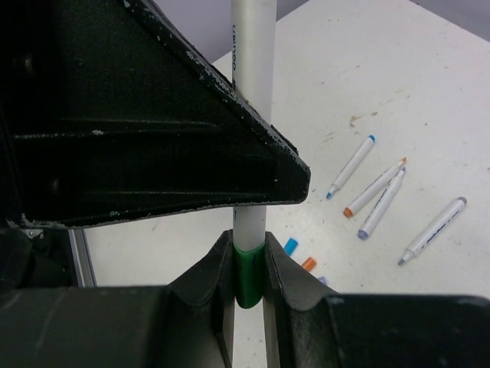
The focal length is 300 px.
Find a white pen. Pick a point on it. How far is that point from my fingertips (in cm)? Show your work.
Where the fingertips would meet: at (248, 225), depth ≈ 14.9 cm
White pen: at (456, 206), depth ≈ 35.0 cm
Ahead = object depth − fingertip depth = 35.0 − 14.9 = 20.1 cm
Right of the fingertips ≈ 24.3 cm
Down from the fingertips ≈ 0.3 cm
Straight-line distance = √(ahead² + right² + down²) = √(20.1² + 24.3² + 0.3²) = 31.5 cm
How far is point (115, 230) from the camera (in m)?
0.489
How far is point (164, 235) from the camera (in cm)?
45.8
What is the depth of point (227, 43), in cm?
62.5
